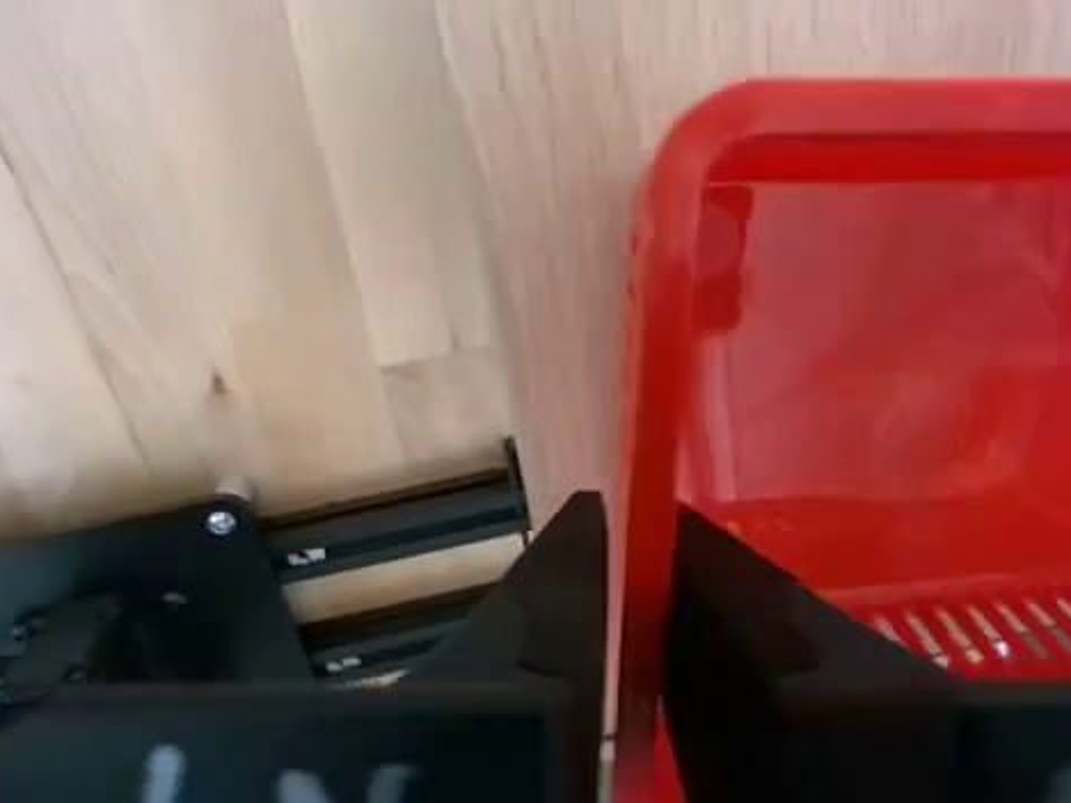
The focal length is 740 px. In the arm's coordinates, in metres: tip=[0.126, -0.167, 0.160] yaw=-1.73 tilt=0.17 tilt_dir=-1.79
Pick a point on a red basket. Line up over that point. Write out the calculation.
Red basket: at (955, 364)
Spot straight below the gripper: (487, 285)
Offset right in the picture ≈ 0.143 m
Offset up in the picture ≈ -0.014 m
Picture right, in the arm's axes = (cos(yaw), sin(yaw)) = (cos(-1.73), sin(-1.73)) = (-0.159, -0.987)
Picture up, in the arm's axes = (-sin(yaw), cos(yaw)) = (0.987, -0.159)
Move = offset right * picture right + offset up * picture up = 0.143 * (-0.159, -0.987) + (-0.014) * (0.987, -0.159) = (-0.037, -0.139) m
Goal = tip + move = (0.126, -0.167) + (-0.037, -0.139) = (0.089, -0.306) m
Distance to move = sqrt((-0.037)^2 + (-0.139)^2) = 0.144 m
Lined up already (within 0.02 m)? 0.144 >= 0.02, so no
